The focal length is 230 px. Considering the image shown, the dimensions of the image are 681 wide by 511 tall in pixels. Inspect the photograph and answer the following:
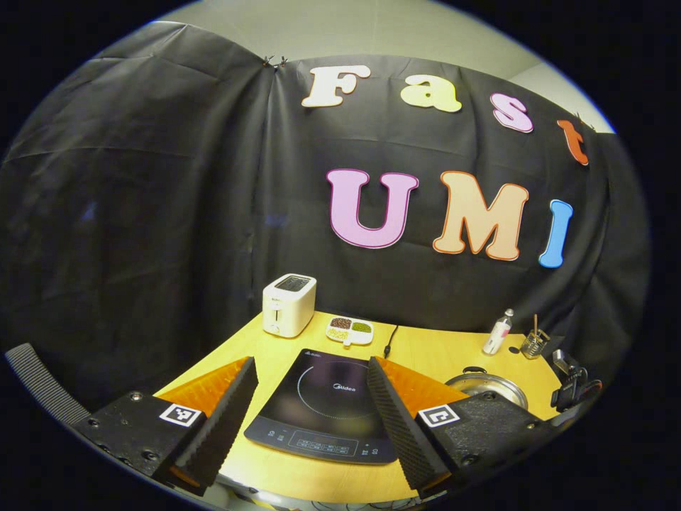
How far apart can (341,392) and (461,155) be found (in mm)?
829

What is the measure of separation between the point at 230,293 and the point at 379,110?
0.955 m

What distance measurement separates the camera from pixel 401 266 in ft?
2.423

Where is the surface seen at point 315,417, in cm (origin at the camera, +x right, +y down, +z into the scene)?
(-3.4, 32.7, 30.4)

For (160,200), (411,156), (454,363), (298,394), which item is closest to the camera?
(298,394)

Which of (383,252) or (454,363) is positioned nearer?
(454,363)

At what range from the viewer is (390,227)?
720 millimetres

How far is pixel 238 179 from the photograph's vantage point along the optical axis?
0.710 m

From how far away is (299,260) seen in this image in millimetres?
815

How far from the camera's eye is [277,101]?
698 millimetres

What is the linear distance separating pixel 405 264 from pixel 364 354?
1.149ft

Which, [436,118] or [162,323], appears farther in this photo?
[436,118]

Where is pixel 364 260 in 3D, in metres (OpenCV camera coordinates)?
(0.081, 0.017, 0.764)

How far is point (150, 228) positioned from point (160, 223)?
37 mm

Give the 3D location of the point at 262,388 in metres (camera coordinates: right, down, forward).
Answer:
(-0.161, 0.329, 0.390)

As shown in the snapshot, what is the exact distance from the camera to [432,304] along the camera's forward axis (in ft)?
2.431

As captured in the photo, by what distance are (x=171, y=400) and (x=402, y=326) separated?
0.799m

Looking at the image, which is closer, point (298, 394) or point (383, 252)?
point (298, 394)

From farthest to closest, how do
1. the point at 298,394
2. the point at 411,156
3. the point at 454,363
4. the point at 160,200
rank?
1. the point at 411,156
2. the point at 454,363
3. the point at 160,200
4. the point at 298,394

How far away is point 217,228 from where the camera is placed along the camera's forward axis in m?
0.683

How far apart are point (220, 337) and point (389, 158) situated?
968 millimetres

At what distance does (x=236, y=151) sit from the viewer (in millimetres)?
672

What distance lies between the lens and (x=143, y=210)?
39.1 centimetres
